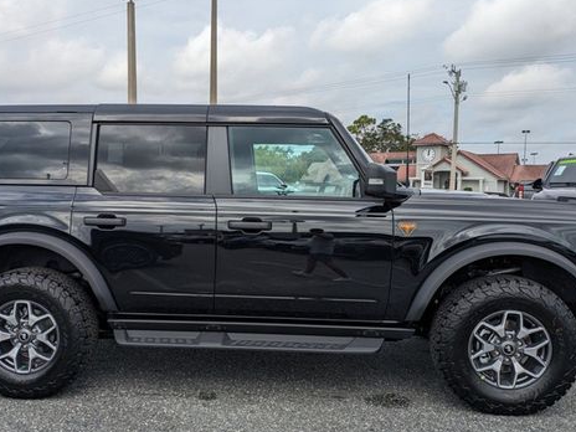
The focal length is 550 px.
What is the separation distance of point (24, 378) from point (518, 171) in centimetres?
7076

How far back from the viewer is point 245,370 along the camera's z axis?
3998mm

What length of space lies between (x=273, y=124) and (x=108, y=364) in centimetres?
220

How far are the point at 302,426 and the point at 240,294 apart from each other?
858 mm

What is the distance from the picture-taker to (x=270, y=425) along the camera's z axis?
10.2 feet

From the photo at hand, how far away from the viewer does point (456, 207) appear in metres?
3.45

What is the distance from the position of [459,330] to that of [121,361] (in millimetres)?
2496

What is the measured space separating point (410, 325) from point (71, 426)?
210 centimetres

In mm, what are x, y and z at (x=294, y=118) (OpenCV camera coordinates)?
(42, -626, 3543)

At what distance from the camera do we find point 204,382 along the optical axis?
147 inches

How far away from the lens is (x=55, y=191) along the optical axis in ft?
11.4

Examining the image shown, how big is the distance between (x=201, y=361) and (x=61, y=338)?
118 centimetres

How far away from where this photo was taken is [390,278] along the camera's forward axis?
3.38 metres

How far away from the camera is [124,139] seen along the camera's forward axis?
11.7 ft

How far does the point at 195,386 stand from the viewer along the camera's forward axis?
145 inches

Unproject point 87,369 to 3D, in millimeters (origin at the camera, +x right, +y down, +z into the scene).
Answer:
(-1487, 1137, 3977)

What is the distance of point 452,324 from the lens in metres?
3.30

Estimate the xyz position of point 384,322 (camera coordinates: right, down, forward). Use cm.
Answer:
(60, 67, 346)
